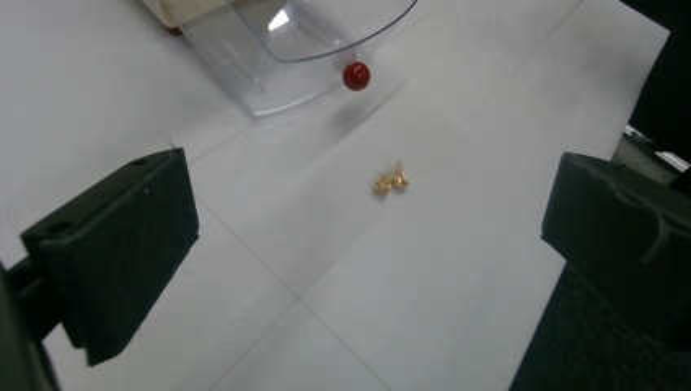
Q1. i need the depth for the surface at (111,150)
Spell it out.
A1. Eighteen centimetres.

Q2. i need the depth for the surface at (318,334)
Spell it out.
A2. Sixteen centimetres.

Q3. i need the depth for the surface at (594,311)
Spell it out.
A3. Twenty-one centimetres.

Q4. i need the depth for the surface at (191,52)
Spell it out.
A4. Twenty-three centimetres.

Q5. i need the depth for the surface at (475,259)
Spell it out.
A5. Twenty-one centimetres.

